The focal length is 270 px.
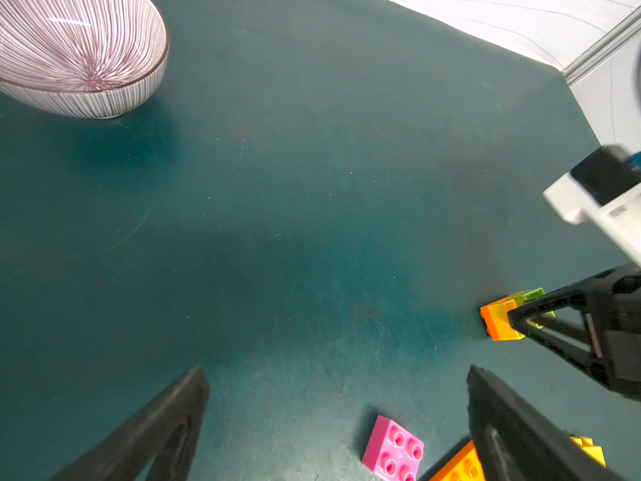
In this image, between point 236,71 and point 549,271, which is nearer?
point 236,71

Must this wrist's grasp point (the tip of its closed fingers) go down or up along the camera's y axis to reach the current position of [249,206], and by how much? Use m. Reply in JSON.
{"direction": "up", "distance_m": 0.075}

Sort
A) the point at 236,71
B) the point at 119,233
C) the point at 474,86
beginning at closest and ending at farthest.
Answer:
the point at 119,233, the point at 236,71, the point at 474,86

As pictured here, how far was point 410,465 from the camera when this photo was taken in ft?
0.603

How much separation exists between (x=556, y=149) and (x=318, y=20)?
439mm

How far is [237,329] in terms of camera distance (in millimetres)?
196

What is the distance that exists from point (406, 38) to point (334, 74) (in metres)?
0.174

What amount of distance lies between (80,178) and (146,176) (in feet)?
0.126

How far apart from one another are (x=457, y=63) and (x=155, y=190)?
0.473m

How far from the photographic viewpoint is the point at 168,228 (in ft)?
0.669

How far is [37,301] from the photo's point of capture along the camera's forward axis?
0.169m

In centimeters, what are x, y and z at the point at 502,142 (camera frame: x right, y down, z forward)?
(27.8, -14.0, 38.5)

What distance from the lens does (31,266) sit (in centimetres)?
17.4

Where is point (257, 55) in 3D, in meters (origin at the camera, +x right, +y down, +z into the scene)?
(-0.066, -0.183, 0.286)

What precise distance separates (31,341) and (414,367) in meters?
0.253

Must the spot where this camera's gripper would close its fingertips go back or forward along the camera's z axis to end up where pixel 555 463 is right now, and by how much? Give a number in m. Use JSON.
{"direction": "back", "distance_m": 0.040}

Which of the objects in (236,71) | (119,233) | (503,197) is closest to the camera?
(119,233)

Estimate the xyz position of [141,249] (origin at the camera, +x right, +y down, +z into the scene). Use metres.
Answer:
(-0.122, 0.006, 0.194)

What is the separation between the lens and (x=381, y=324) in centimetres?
22.9

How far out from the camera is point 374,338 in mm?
223

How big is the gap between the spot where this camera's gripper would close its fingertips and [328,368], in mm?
116

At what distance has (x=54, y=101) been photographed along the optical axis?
16.7 centimetres

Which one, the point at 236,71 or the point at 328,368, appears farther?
the point at 236,71

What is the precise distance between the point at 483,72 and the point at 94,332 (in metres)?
0.593

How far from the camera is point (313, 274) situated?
225 mm

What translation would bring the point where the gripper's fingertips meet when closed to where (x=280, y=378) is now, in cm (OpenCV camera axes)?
(-3.4, 4.2, 9.7)

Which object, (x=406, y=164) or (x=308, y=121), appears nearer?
(x=308, y=121)
